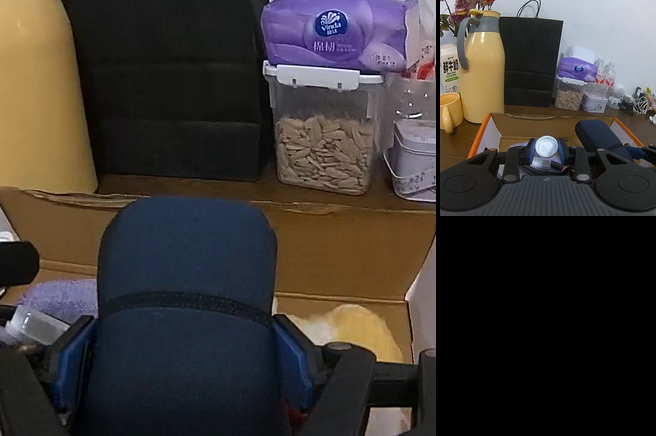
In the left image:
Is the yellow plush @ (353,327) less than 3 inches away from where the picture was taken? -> No
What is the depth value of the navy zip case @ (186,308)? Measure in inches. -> 4.9
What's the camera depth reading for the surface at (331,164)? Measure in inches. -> 16.9
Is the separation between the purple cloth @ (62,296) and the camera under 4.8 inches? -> No
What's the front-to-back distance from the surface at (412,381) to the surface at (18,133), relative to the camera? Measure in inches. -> 11.4
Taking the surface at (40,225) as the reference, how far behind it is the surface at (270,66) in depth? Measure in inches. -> 3.6
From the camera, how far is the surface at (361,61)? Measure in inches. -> 14.4
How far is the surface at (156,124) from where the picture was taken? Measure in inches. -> 18.9
